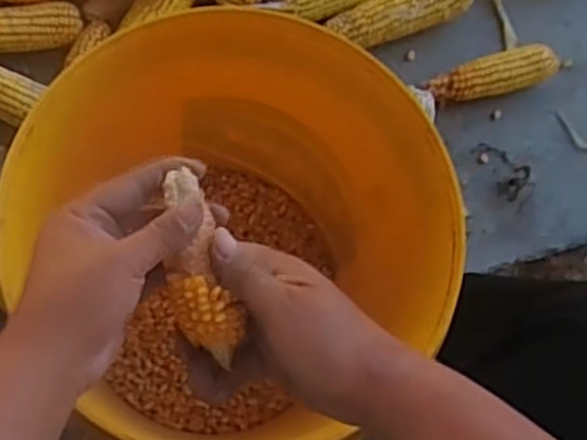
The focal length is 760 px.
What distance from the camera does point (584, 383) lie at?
42.5cm

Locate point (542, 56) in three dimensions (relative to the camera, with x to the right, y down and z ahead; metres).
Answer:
(0.277, -0.183, 0.893)

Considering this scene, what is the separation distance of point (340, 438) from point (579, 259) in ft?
1.711

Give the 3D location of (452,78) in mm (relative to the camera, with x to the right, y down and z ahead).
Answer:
(179, -159, 890)

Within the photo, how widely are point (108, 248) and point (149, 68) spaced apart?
0.747ft

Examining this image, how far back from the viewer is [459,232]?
507 mm

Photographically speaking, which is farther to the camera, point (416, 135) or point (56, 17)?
point (56, 17)

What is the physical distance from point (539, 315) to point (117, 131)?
330mm

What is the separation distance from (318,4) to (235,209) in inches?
10.93

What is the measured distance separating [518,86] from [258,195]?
1.100 feet

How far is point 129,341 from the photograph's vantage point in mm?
727

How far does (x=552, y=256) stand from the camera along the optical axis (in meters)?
0.877

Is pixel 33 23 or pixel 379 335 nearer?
pixel 379 335

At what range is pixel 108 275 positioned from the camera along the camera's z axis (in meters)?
0.357

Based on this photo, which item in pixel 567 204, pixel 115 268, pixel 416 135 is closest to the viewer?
pixel 115 268

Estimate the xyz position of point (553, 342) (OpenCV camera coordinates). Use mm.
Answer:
(143, 68, 436)

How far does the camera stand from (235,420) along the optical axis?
2.367 feet

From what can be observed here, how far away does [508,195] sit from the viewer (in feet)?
2.882

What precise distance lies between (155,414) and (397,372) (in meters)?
0.409

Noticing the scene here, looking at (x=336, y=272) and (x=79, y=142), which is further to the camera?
(x=336, y=272)

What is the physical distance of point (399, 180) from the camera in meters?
0.564

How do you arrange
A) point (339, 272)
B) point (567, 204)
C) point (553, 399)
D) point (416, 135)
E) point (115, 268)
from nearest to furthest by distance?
point (115, 268), point (553, 399), point (416, 135), point (339, 272), point (567, 204)

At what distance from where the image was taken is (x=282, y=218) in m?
0.782
